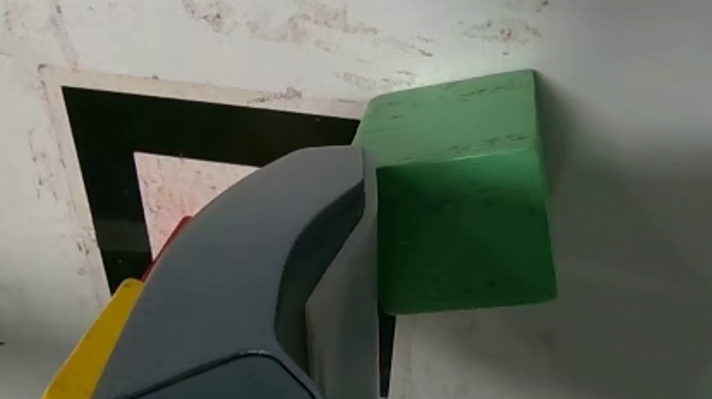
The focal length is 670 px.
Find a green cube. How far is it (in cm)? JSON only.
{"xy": [453, 148], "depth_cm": 13.3}
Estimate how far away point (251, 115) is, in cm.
17.7
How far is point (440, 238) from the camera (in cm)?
13.8
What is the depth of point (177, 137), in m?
0.18
